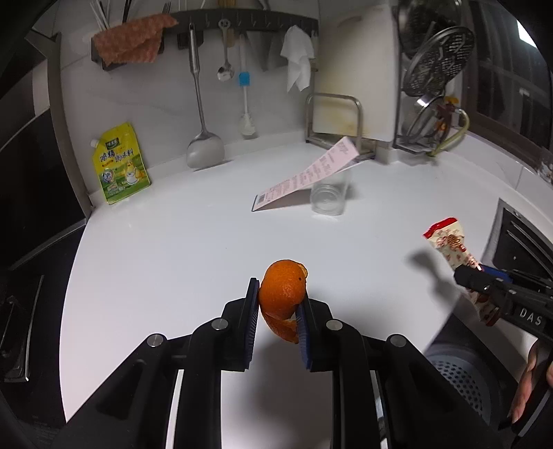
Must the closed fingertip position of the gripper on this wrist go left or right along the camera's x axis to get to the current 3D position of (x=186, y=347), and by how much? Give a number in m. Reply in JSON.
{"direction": "left", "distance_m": 0.034}

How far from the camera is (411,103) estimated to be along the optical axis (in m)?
0.388

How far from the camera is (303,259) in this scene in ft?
0.818

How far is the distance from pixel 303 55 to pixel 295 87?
131mm

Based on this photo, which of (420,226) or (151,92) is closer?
(420,226)

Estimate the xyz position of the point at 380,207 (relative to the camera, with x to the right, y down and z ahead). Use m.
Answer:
(0.178, -0.042, 0.332)

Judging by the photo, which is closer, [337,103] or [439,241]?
[439,241]

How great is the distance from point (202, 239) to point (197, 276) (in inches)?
2.64

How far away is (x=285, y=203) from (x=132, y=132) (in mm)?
410

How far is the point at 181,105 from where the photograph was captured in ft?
1.361

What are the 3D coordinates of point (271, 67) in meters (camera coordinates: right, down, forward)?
(-0.012, -0.446, 0.449)

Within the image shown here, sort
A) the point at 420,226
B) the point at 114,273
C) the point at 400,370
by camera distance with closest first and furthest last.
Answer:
the point at 400,370 < the point at 114,273 < the point at 420,226

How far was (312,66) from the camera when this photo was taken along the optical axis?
474mm

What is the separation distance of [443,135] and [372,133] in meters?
0.223

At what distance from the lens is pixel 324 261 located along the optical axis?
0.245 metres

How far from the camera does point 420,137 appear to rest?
1.611ft

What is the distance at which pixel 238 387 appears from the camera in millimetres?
137

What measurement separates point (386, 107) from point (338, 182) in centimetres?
26.4

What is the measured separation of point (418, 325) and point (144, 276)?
0.325 m

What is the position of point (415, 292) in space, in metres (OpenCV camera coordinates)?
(0.158, 0.069, 0.195)

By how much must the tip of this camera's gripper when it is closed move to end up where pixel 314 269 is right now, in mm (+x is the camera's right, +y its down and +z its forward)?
(43, 8, 105)

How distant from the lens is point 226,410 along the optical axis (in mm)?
120

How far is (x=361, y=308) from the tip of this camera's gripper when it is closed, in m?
0.113

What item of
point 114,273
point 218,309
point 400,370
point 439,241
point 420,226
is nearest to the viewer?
point 400,370

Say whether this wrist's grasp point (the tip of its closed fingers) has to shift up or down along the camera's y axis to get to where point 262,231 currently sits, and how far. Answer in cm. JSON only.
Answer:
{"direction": "up", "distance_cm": 3.5}

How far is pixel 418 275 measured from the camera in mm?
214

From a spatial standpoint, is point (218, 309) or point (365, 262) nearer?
point (218, 309)
